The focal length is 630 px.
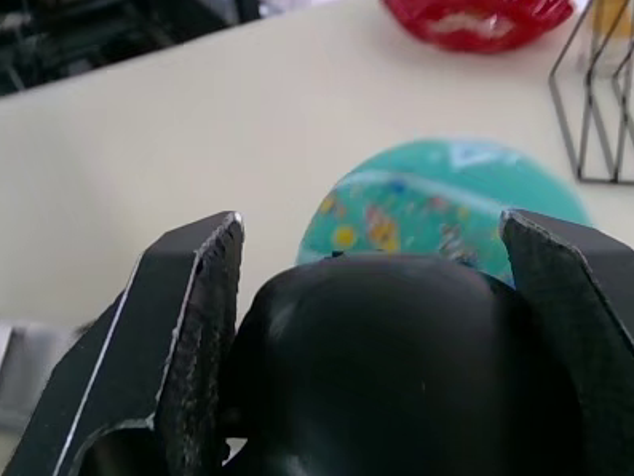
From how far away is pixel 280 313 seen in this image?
80 mm

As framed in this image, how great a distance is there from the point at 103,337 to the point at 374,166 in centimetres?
29.7

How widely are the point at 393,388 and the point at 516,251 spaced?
3.3 centimetres

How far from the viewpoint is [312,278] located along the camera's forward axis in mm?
82

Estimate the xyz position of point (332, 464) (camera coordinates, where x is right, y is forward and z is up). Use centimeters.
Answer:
(0.2, 6.8, -2.4)

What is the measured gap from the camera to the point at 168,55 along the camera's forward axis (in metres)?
0.847

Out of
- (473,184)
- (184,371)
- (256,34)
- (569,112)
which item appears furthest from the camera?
(256,34)

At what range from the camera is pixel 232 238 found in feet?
0.314

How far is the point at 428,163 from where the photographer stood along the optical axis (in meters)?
0.333

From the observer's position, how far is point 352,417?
69mm

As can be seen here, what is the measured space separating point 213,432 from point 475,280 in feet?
0.127

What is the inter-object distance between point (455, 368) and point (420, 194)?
254 millimetres

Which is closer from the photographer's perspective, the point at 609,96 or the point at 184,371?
the point at 184,371

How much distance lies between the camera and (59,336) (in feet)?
1.231

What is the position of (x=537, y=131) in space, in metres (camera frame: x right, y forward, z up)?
(0.220, 0.622, 0.106)

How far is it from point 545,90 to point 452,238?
44.2cm

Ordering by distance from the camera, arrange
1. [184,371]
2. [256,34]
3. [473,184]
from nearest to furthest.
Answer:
1. [184,371]
2. [473,184]
3. [256,34]

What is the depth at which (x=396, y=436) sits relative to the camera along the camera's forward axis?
0.068 meters

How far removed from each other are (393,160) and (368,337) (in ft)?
0.924

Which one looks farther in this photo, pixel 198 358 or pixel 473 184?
pixel 473 184

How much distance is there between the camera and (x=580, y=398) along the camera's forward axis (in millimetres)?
73

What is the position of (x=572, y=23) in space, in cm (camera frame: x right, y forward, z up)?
(32.5, 77.9, 27.3)

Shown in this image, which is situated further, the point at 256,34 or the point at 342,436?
the point at 256,34
